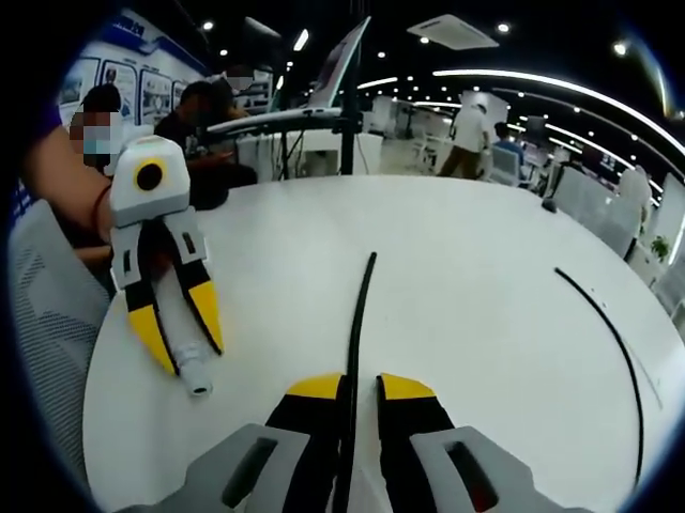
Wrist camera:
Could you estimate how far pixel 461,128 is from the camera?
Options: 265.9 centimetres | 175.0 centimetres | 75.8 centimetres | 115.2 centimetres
265.9 centimetres
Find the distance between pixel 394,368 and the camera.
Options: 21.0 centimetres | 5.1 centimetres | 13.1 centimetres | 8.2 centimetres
13.1 centimetres
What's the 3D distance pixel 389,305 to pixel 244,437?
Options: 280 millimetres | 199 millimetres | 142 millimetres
142 millimetres
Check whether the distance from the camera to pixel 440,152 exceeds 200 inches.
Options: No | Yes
No
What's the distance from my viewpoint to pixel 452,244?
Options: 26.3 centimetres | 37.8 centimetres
26.3 centimetres
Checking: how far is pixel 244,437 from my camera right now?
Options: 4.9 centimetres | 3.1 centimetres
4.9 centimetres
